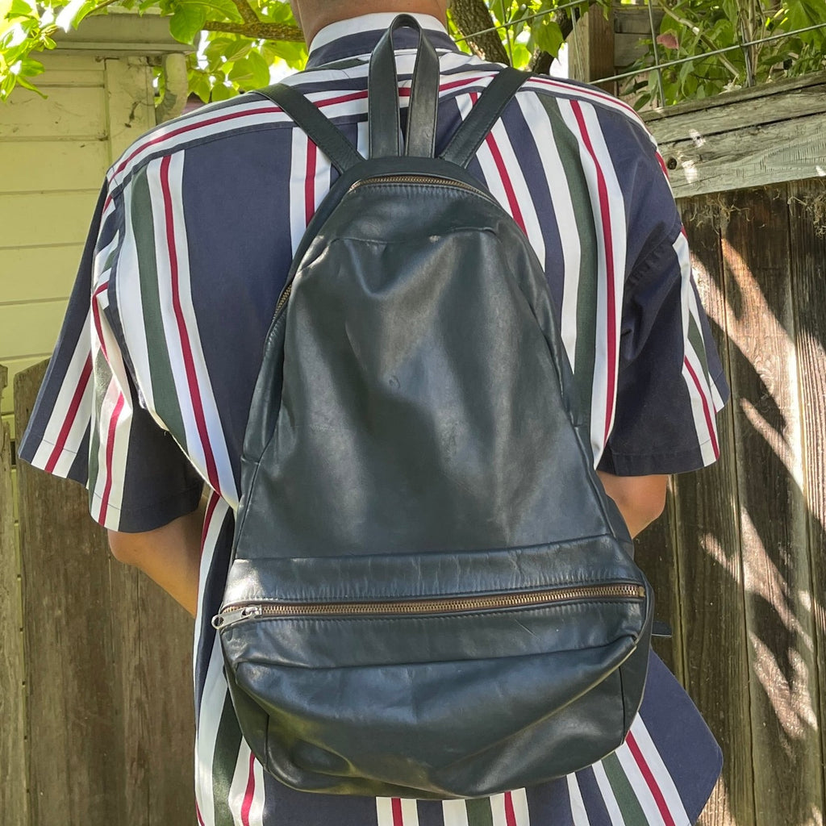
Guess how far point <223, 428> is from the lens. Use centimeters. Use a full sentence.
From the viewpoint of this photo, point <223, 428> is 113.2 centimetres away.
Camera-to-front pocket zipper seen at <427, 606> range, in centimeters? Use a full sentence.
The depth of the front pocket zipper seen at <427, 606> is 103.1 centimetres.
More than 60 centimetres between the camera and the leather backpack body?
Yes.
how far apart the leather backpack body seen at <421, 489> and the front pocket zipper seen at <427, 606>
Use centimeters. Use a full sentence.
As the crow flies, the leather backpack body seen at <421, 489> to the front pocket zipper seen at <427, 606> is 7.5 centimetres.
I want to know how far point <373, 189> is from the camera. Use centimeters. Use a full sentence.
The camera is separated from point <373, 189> by 106.5 centimetres.
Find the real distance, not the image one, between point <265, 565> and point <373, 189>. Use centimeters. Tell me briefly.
Straight-line distance, point <265, 565> to point <373, 189>: 25.9 centimetres.
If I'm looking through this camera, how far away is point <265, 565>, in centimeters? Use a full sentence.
Point <265, 565> lies at roughly 104.0 centimetres from the camera.
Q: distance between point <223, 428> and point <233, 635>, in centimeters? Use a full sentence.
distance from point <223, 428> to point <233, 635> is roughly 16.4 centimetres
